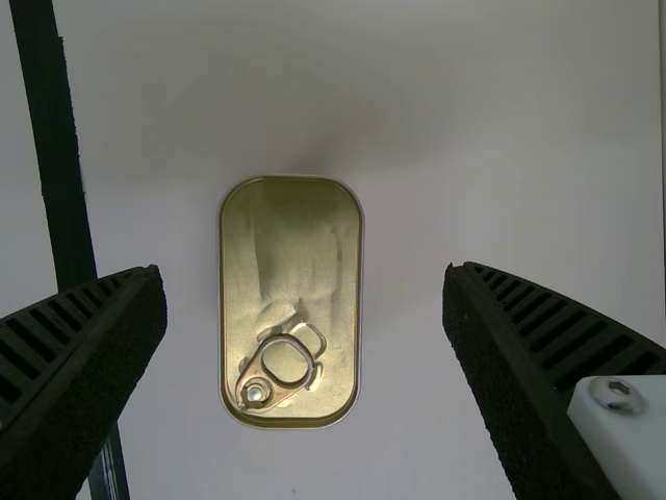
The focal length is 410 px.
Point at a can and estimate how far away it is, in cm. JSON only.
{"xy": [289, 228], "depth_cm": 15.7}
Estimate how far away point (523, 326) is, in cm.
8.5
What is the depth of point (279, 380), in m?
0.164
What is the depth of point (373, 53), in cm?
20.1
